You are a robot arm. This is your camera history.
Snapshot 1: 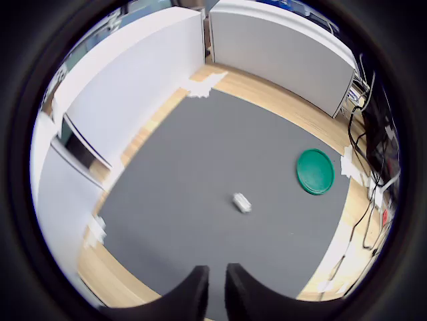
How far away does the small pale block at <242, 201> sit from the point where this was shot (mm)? 253 mm
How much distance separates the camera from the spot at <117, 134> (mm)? 280 mm
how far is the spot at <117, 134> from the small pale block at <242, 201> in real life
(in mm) 232 mm
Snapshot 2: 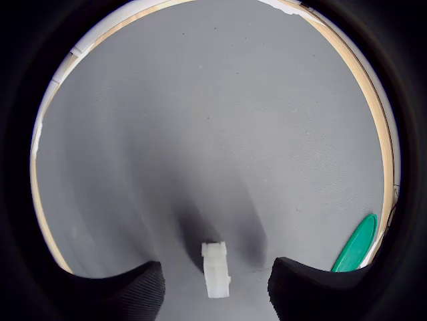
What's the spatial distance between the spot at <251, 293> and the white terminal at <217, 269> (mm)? 51 mm
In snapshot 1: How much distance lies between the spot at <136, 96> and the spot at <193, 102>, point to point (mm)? 127 mm
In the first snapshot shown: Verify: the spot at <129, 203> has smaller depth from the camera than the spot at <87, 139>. no
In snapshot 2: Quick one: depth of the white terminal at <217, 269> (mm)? 68 mm
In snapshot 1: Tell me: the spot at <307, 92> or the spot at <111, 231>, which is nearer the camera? the spot at <111, 231>
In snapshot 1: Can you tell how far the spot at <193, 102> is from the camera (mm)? 363 mm
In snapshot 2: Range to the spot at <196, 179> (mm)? 90 mm
